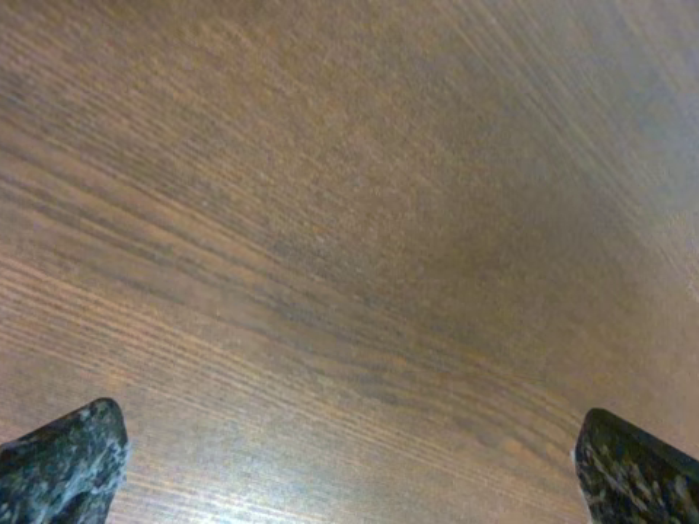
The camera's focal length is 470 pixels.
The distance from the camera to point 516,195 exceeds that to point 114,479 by 16 centimetres.
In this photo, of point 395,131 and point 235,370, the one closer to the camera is point 235,370.
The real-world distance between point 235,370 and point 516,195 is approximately 17 centimetres.
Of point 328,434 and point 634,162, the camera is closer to point 328,434.
